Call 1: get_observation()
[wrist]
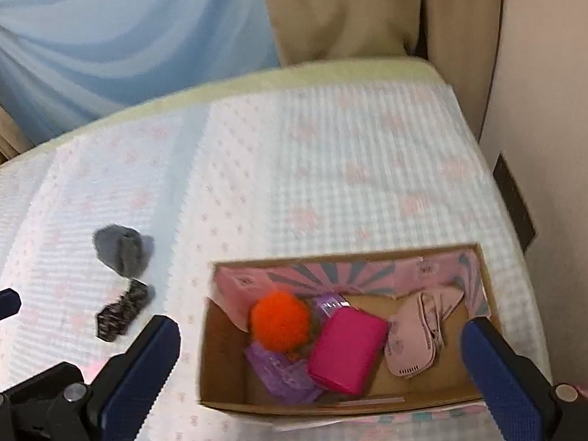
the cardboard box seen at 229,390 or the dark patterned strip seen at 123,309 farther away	The dark patterned strip.
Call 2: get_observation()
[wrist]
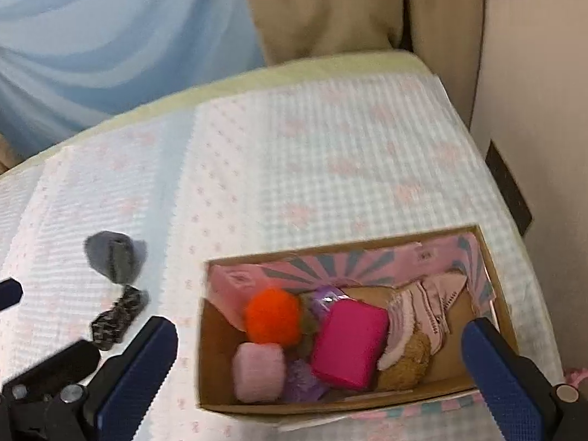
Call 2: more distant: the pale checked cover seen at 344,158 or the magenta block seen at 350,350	The pale checked cover.
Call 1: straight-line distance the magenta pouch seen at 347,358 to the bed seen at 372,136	40.3 centimeters.
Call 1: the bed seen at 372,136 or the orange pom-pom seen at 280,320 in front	The orange pom-pom.
